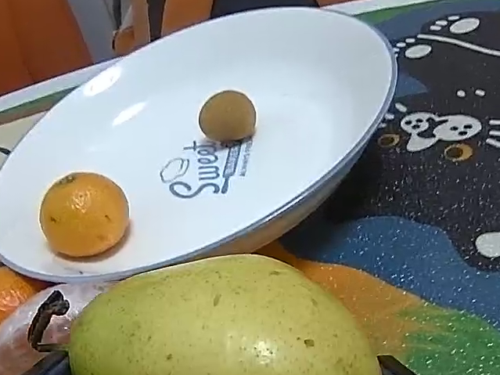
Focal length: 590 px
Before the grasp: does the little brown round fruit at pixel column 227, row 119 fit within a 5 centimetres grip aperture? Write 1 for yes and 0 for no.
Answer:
1
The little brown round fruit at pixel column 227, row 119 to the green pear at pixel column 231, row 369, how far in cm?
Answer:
approx 18.8 centimetres
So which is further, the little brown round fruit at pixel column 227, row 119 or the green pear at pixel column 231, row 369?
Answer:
The little brown round fruit, by depth.
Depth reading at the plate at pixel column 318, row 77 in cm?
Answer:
That's 28.7 centimetres.
